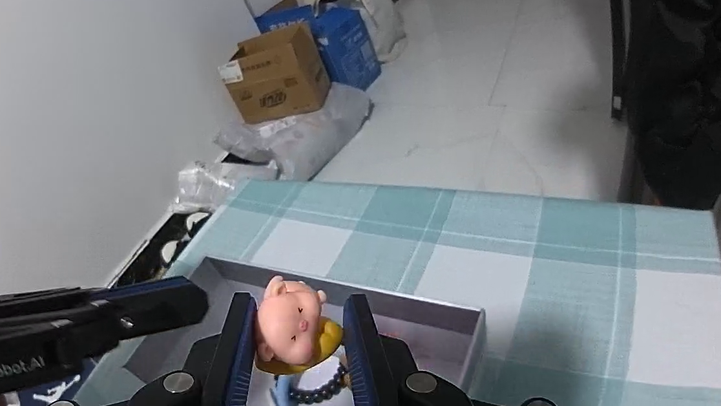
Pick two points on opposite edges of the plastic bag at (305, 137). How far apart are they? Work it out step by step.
Physical size ≈ 40.1 cm
Opposite edges: (248, 160), (369, 112)
Size in pixels = √((369 − 248)² + (160 − 112)²) = 130 px
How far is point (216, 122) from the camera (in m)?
1.24
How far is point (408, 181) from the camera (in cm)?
96.1
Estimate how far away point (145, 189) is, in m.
1.07
